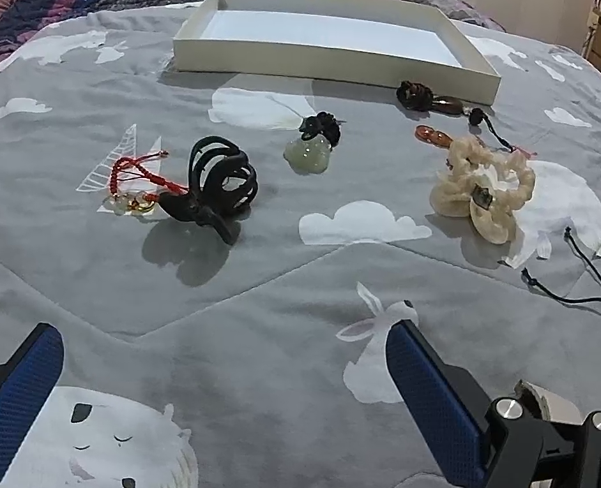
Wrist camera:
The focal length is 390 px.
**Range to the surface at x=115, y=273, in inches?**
Approximately 7.6 inches.

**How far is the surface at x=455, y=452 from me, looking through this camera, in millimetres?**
I'd say 75 millimetres.

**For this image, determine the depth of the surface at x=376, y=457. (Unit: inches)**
Depth: 5.8 inches.

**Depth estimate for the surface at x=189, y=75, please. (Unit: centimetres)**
Around 34.4 centimetres.

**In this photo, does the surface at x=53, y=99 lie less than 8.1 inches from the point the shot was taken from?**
no

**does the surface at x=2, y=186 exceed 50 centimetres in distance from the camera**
no

